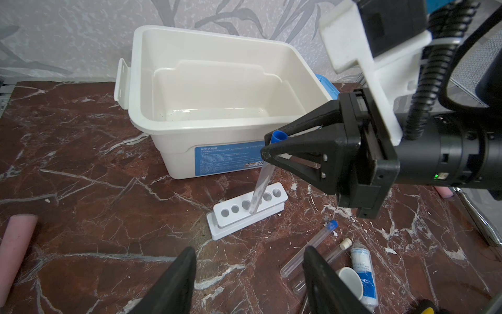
Would a person carrying the white rack @ (242, 221) over to the blue-labelled bottle @ (364, 277) have to move it toward the right or the left side of the photo? Answer: right
Which vertical direction in the image should the gripper move in to avoid contact with the blue-labelled bottle @ (364, 277)? Answer: up
With respect to the picture, does the white rack @ (242, 221) head down or up to reach the blue-labelled bottle @ (364, 277)? Answer: down
